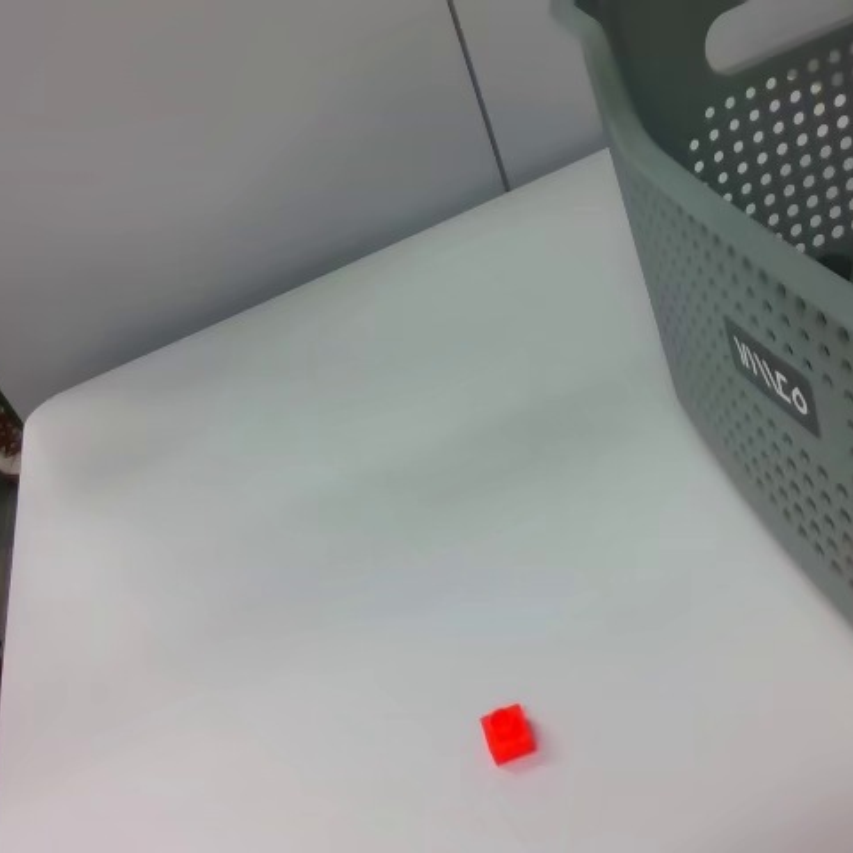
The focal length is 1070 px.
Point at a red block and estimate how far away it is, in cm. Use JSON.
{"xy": [509, 733], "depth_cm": 38.9}
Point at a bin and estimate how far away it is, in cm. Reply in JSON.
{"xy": [823, 354], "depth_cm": 29.9}
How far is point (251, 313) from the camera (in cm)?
75.6
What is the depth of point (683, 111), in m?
0.478
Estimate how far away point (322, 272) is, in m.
0.785
